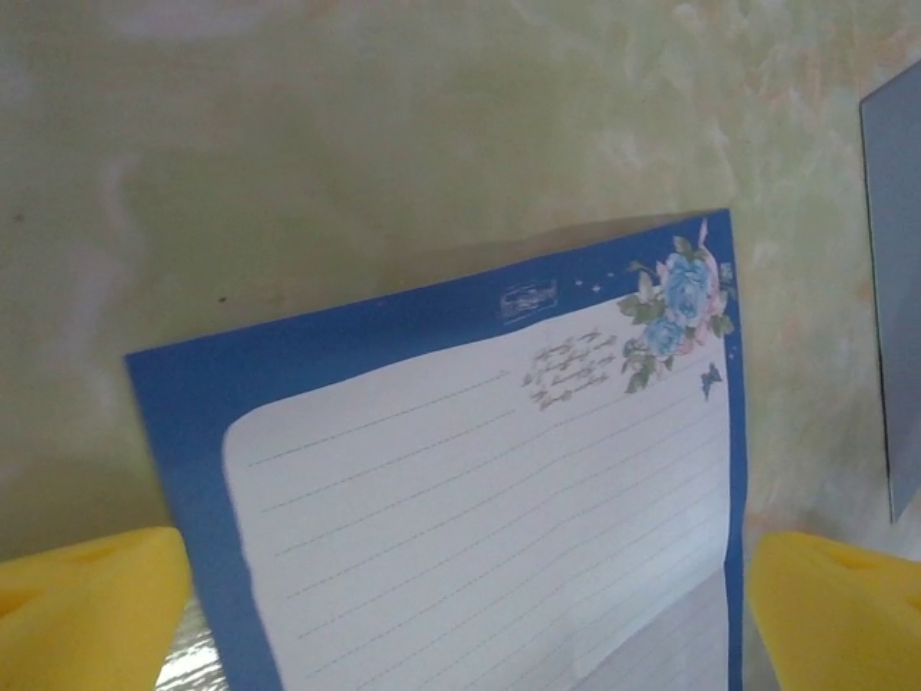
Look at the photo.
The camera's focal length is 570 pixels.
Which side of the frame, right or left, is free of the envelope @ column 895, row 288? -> left
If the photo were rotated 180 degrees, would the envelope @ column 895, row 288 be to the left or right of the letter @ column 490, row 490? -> left
